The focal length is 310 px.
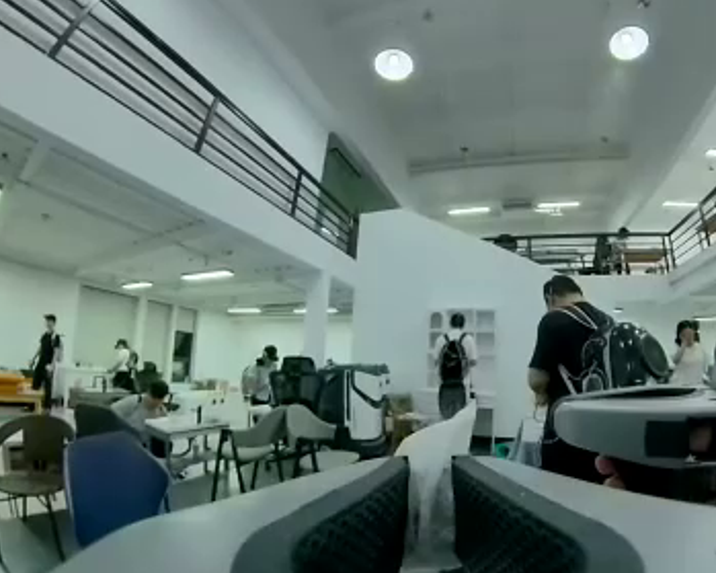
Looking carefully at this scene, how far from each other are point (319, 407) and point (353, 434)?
2.420 feet

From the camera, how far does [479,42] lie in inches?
172.96

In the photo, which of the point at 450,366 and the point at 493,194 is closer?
the point at 450,366

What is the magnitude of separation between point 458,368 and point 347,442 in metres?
1.689

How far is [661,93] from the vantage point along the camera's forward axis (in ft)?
12.467

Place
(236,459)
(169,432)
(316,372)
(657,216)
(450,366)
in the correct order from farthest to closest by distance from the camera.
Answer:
(657,216), (450,366), (316,372), (169,432), (236,459)

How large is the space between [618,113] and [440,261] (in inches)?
211.23

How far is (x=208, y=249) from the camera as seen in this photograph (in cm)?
486.2

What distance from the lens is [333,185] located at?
25.331 feet

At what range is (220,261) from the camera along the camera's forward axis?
17.751ft

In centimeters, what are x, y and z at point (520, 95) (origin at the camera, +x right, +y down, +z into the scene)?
(310.8, -400.9, 528.1)

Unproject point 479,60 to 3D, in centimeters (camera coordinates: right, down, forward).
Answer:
(200.5, -421.2, 476.5)

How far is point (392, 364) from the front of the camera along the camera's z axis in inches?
191.89

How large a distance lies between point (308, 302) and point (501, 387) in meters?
3.162

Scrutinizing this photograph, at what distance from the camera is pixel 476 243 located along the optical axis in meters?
4.832

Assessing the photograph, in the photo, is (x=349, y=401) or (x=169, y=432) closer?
(x=169, y=432)

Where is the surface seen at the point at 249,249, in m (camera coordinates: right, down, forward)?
(-1.666, -0.567, 4.811)

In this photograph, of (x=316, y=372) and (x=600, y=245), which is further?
(x=600, y=245)

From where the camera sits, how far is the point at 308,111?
514.7cm

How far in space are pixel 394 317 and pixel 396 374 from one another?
3.094 feet

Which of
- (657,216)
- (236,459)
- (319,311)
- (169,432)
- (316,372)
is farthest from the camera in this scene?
(657,216)

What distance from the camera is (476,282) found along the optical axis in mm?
4649

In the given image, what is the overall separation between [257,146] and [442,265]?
3.223 m
